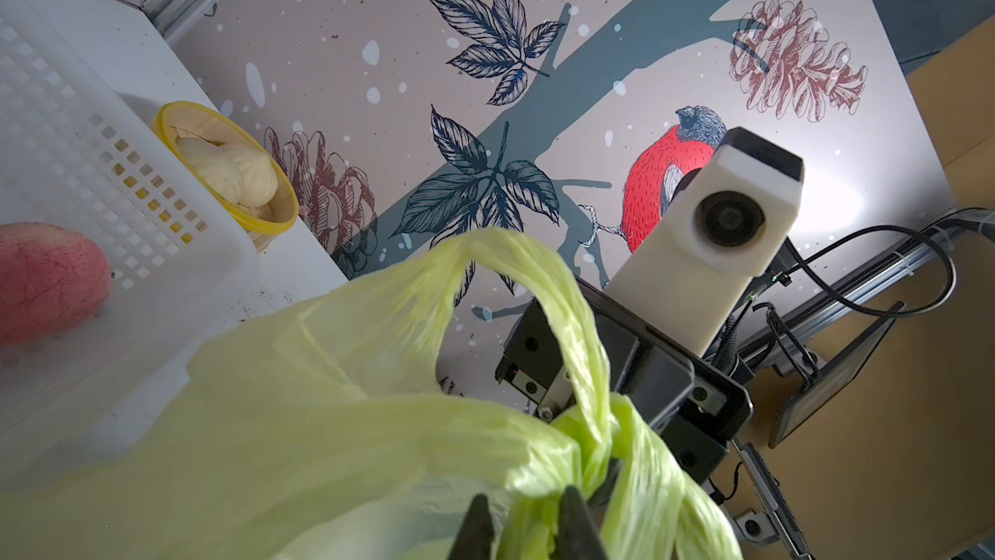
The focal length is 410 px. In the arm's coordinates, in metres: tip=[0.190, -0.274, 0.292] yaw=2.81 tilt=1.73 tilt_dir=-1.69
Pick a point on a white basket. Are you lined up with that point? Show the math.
White basket: at (52, 154)
Where the gripper would land if it went straight down: (520, 506)
Error right in the picture ~ -0.280 m
Error up in the picture ~ 0.225 m
Picture right, in the arm's axes = (cos(yaw), sin(yaw)) = (cos(2.81), sin(2.81)) = (-0.946, 0.326)
Picture up, in the arm's axes = (-sin(yaw), cos(yaw)) = (-0.326, -0.946)
Move = error right * picture right + error up * picture up = -0.280 * (-0.946, 0.326) + 0.225 * (-0.326, -0.946) = (0.192, -0.304) m
New position = tip + move = (0.190, -0.274) + (0.192, -0.304) = (0.382, -0.578) m
Distance to move = sqrt(0.192**2 + (-0.304)**2) = 0.360 m
Lined up (within 0.02 m)? 0.360 >= 0.02, so no
